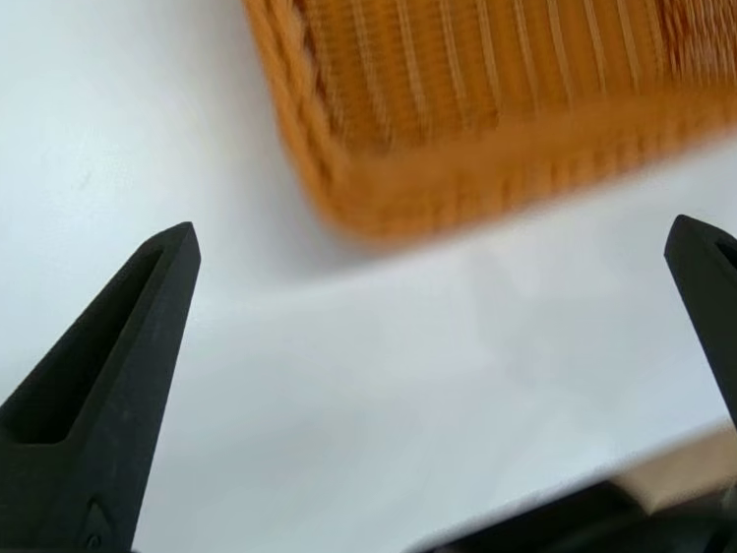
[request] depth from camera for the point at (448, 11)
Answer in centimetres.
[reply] I'd say 33.9 centimetres.
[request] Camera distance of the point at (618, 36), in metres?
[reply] 0.366 metres or so.
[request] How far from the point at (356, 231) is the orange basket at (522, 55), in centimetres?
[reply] Approximately 17.6 centimetres.
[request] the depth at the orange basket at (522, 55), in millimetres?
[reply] I'd say 352 millimetres.
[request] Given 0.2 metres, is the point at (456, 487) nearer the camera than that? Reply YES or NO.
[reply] NO
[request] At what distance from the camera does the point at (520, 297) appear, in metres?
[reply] Around 0.366 metres.
